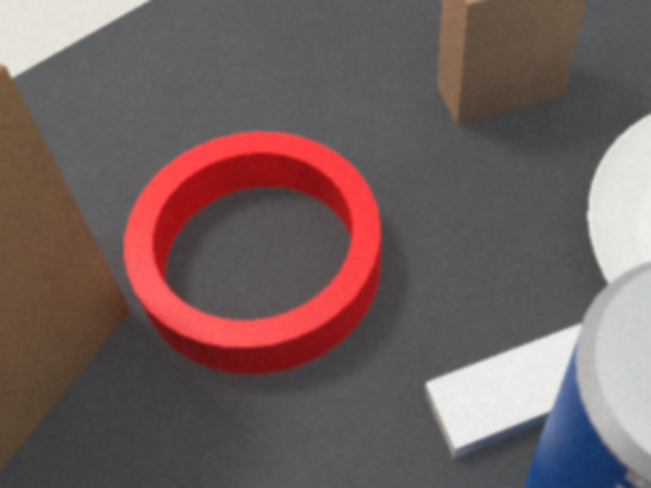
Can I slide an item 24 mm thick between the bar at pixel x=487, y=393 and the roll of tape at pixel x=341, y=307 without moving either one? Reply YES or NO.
YES
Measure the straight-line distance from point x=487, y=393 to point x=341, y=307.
about 61 mm
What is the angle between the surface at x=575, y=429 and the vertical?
about 0 deg
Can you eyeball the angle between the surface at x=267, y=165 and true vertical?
about 0 deg
